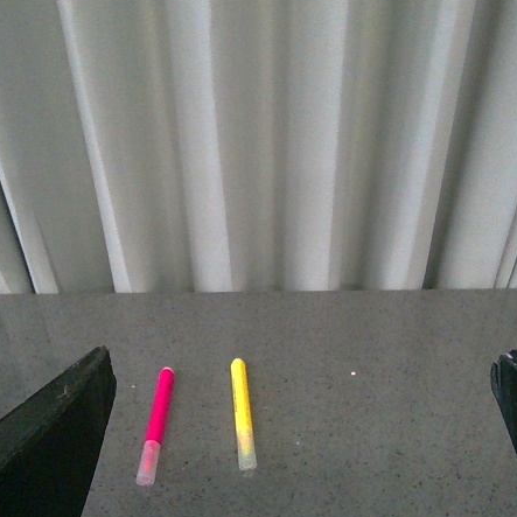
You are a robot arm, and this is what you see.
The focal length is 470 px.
- The pink pen at x=158, y=423 on the left side of the tool? Answer in JSON.
- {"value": true}
- By how much should the gripper move forward to bring its tips level with the pink pen at x=158, y=423 (m)? Answer in JSON.
- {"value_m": 0.227}
- Euclidean distance, fingertips → the yellow marker at x=243, y=410 (m)? Answer in JSON.
- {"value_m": 0.378}
